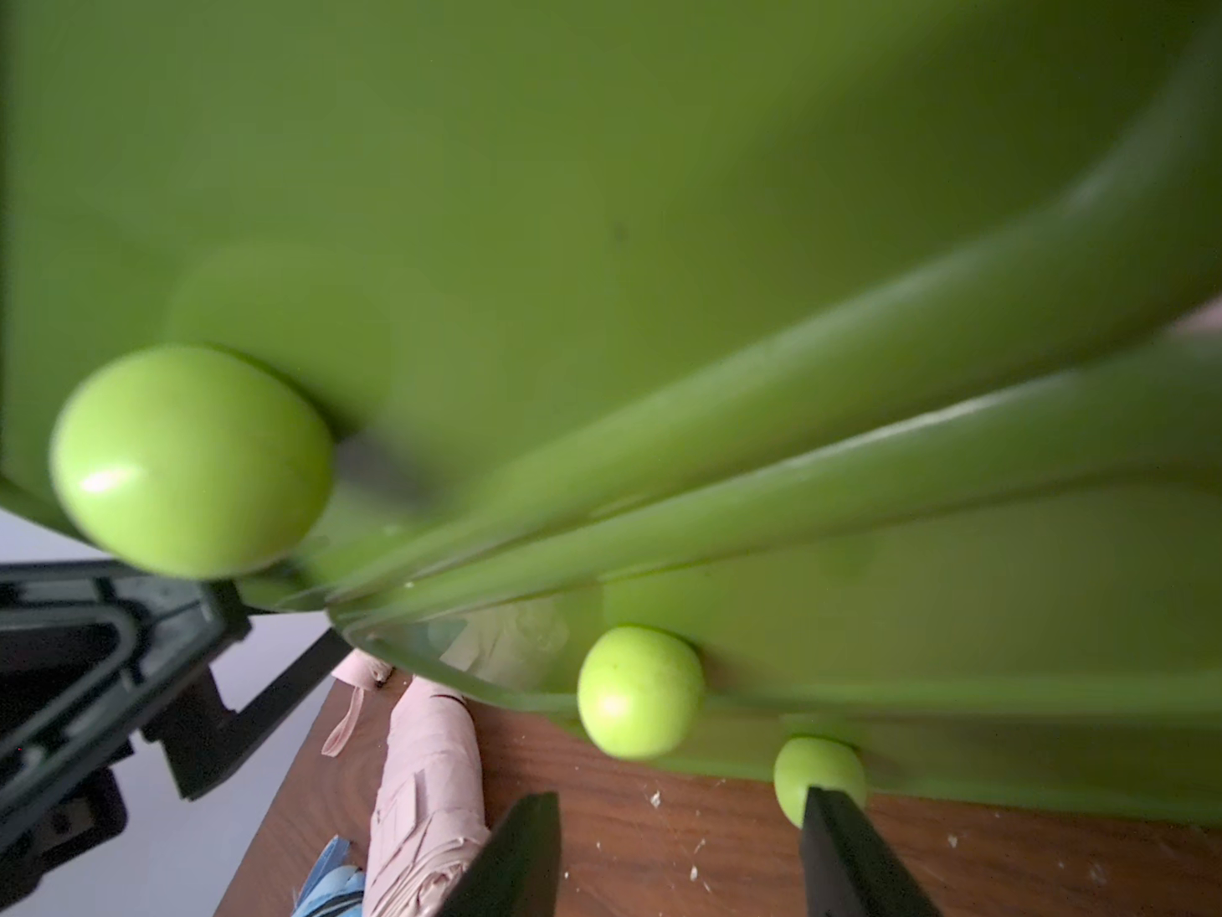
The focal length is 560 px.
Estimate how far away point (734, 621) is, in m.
0.09
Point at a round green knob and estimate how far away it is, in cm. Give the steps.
Location: (192, 448)
Edge pixels: (133, 563), (247, 363)
Apparent size = √((247 − 133)² + (563 − 363)²) = 230 px
Actual size ≈ 2.3 cm
Depth = focal length × actual size / apparent size = 560 × 2.3 / 230 = 5.6 cm
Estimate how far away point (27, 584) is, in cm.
9.6
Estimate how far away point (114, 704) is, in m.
0.10
